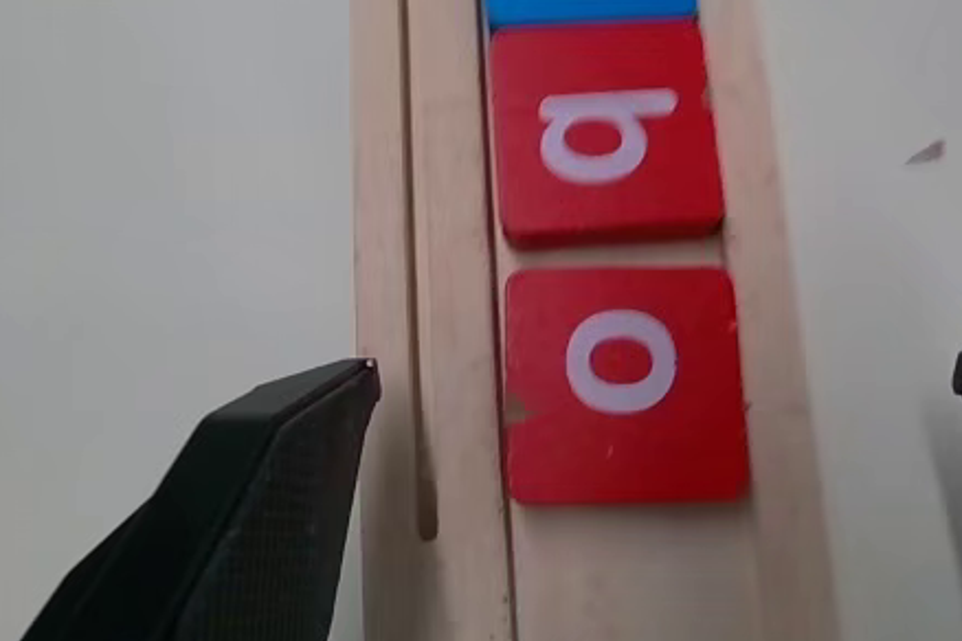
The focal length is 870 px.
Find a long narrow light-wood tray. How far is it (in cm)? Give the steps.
Position in the image: (453, 505)
Edge pixels: (357, 291), (792, 278)
Apparent span = sqrt((792 - 357)**2 + (291 - 278)**2) = 435 px
Physical span ~ 6.4 cm
Depth = focal length * physical span / apparent span = 870 * 6.4 / 435 = 12.8 cm
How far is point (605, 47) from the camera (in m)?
0.130
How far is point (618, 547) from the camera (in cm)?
12.2
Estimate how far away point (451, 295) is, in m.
0.127
